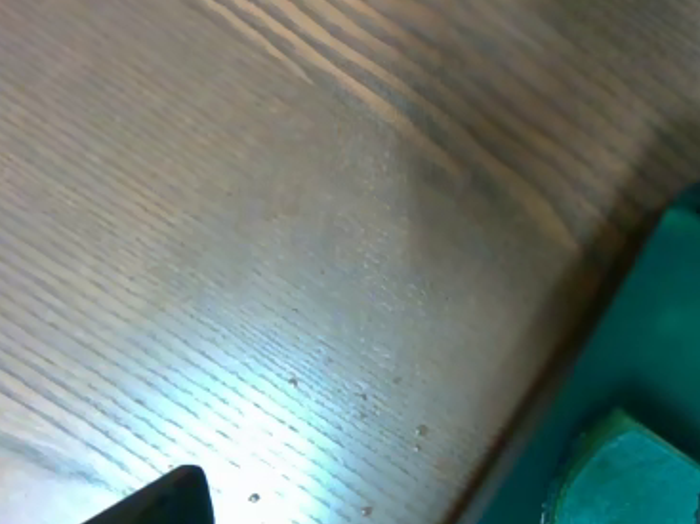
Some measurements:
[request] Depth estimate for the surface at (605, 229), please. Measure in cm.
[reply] 26.2 centimeters
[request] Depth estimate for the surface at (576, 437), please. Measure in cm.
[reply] 25.8 centimeters
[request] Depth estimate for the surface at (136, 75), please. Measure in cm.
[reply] 27.5 centimeters
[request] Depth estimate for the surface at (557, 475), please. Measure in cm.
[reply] 25.5 centimeters
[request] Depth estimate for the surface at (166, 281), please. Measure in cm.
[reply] 27.3 centimeters
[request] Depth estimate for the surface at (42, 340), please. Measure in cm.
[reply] 27.5 centimeters
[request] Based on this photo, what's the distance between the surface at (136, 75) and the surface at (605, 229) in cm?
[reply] 20.9 centimeters
